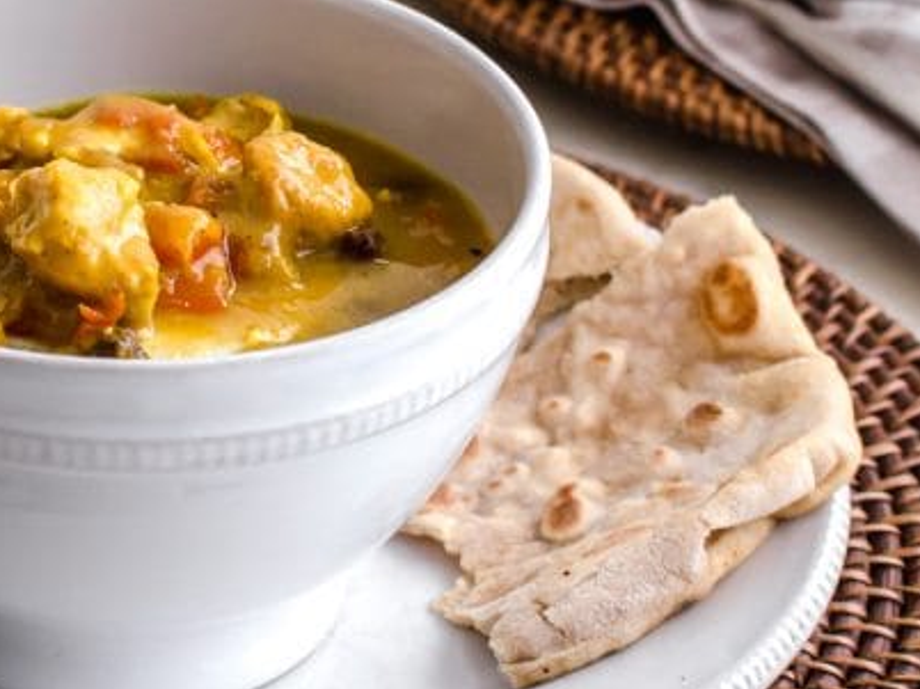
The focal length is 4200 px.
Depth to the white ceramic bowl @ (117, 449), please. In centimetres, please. Relative to the camera, the white ceramic bowl @ (117, 449) sits at a depth of 66.9 cm.
